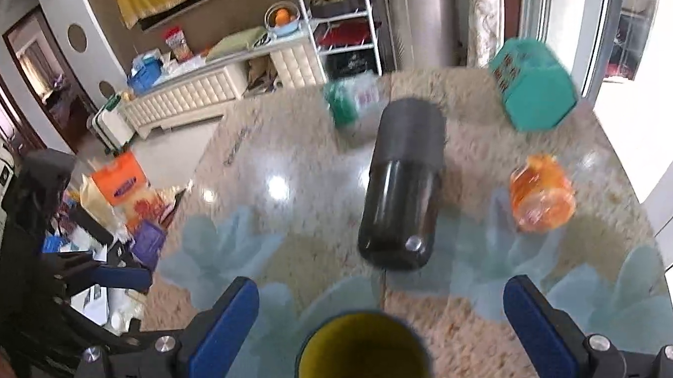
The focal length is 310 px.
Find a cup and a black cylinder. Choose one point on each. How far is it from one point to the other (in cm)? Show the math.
Cup: at (365, 374), depth ≈ 22.6 cm
Black cylinder: at (403, 187), depth ≈ 26.8 cm
Gap in the image plane ≈ 16.2 cm
Depth gap = 26.8 - 22.6 = 4.2 cm
Straight-line distance = √(gap in the image plane² + depth gap²) = √(16.2² + 4.2²) = 16.7 cm
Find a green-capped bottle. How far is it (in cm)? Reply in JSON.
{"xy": [353, 100], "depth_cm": 39.2}
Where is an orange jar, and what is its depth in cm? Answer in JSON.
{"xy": [541, 193], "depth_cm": 25.0}
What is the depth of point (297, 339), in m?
0.262
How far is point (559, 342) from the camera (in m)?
0.070
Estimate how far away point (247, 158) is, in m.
0.430
